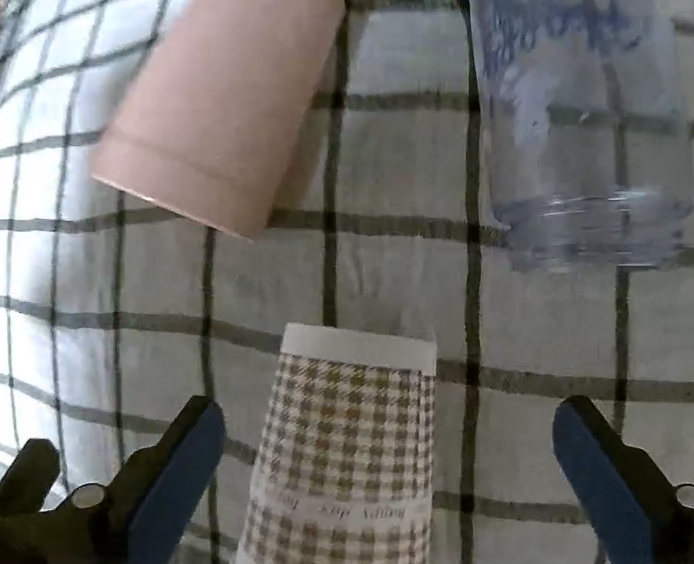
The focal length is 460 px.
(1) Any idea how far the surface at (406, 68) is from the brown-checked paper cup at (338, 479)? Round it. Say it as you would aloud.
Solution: Sixteen centimetres
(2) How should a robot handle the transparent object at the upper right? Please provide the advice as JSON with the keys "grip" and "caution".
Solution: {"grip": "Hold it gently around its sides with even pressure.", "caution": "Avoid squeezing hard, as it may deform or crack, and note that its clear walls may be difficult to detect."}
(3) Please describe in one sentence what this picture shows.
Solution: The picture shows a pink cylindrical object, a clear container with blue writing, and a brown-and-white checked item lying on a pale cloth with dark grid lines, with parts of a gripper visible at the lower edges.
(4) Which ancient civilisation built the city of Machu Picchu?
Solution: The Inca civilisation
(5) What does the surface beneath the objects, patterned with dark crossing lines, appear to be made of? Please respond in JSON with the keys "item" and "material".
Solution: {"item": "surface beneath the objects", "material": "fabric"}
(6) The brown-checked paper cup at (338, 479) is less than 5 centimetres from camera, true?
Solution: No
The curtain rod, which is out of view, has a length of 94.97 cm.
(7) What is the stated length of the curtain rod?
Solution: 94.97 cm
